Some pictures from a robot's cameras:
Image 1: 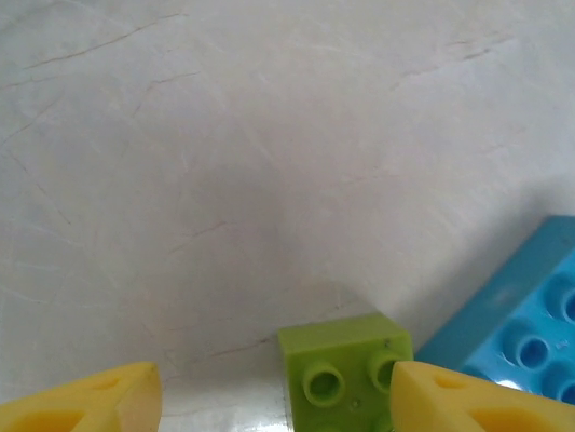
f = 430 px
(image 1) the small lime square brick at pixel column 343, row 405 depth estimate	10.0 cm
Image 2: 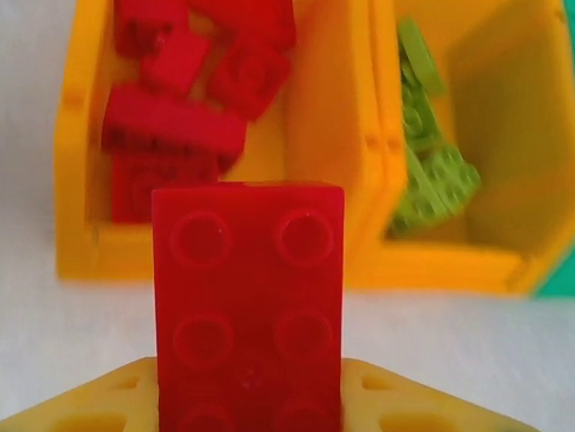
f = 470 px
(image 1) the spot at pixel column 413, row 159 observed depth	12.2 cm
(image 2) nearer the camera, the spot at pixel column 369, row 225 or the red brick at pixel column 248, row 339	The red brick at pixel column 248, row 339
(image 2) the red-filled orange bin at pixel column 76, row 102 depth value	14.7 cm
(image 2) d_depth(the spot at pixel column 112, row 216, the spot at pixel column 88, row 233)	2.9 cm
